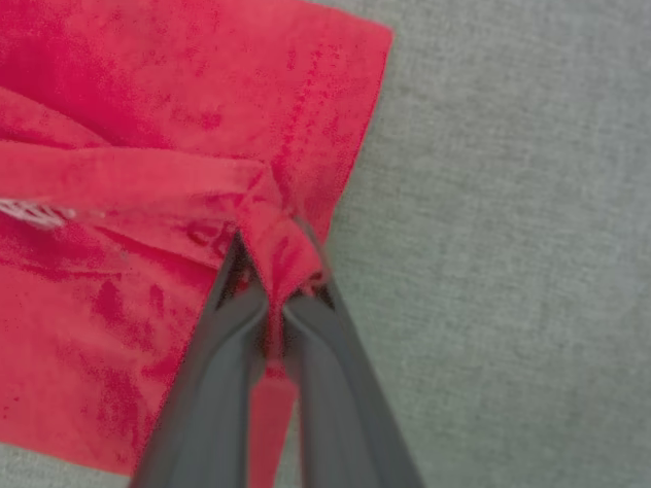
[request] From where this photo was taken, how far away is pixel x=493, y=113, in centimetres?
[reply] 14.0
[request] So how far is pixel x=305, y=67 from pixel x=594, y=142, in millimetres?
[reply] 83
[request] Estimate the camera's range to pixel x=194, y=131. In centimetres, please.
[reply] 12.2
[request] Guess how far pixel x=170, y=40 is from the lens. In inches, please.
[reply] 4.7
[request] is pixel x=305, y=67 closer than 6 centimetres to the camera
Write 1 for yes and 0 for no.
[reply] 0
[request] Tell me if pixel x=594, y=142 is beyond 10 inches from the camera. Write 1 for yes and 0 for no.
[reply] 0
